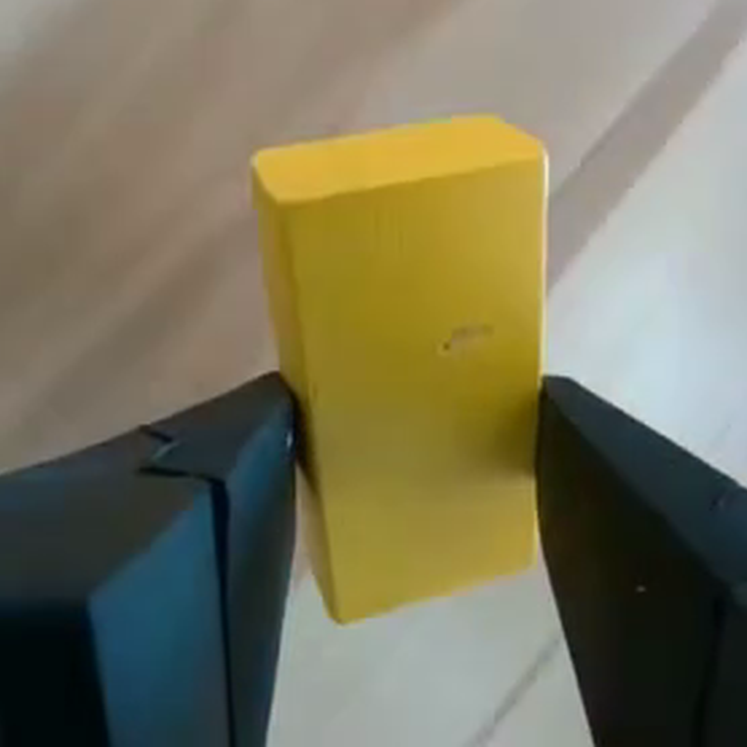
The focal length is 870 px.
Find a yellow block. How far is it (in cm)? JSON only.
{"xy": [396, 208], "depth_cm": 8.5}
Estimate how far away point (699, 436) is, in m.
0.22
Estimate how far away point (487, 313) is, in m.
0.09
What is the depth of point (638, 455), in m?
0.08
